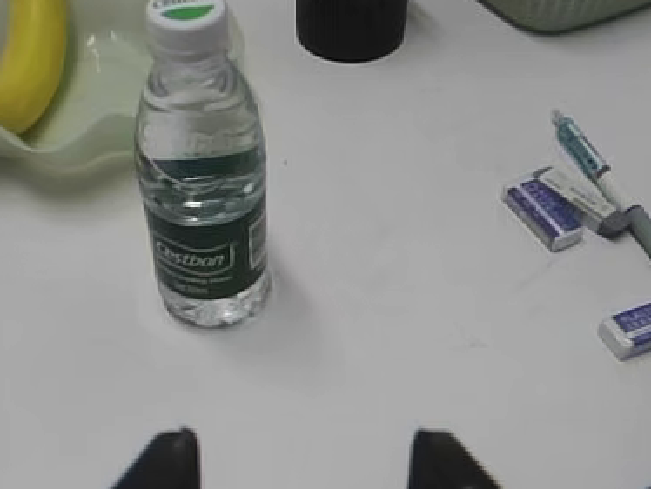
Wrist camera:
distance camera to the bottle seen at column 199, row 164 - 0.357 metres
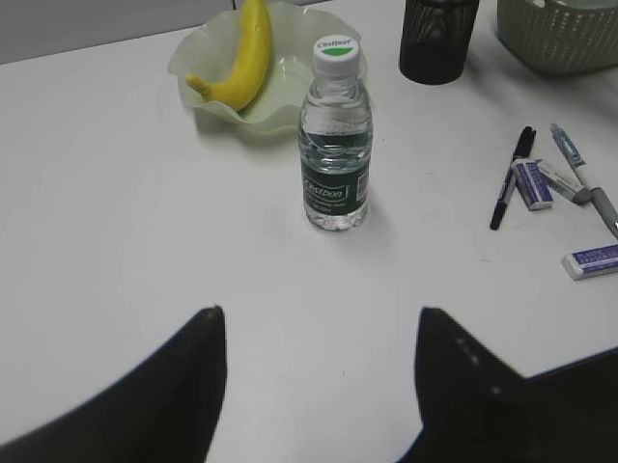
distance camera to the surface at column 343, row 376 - 0.349 metres
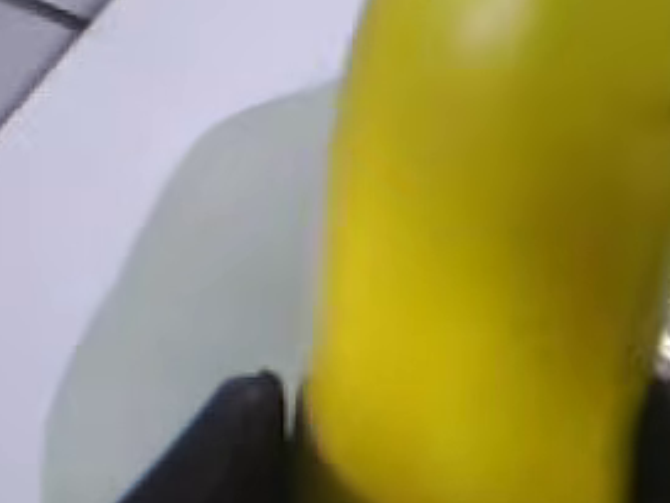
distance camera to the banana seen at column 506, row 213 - 0.091 metres
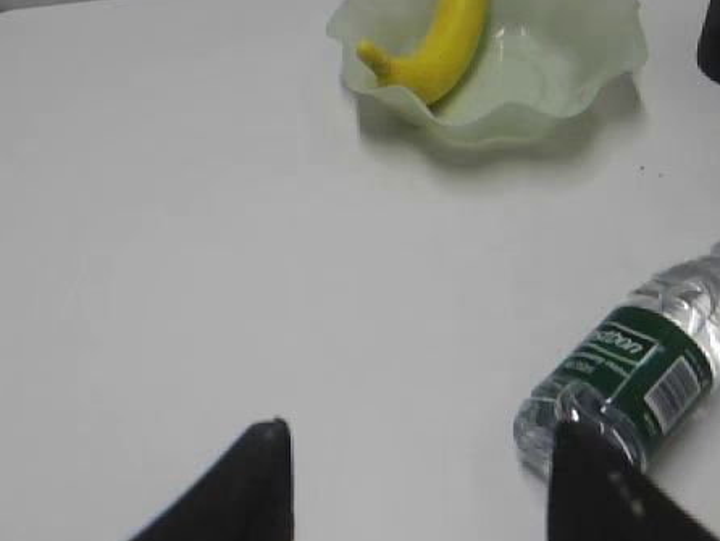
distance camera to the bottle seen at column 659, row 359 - 0.347 metres
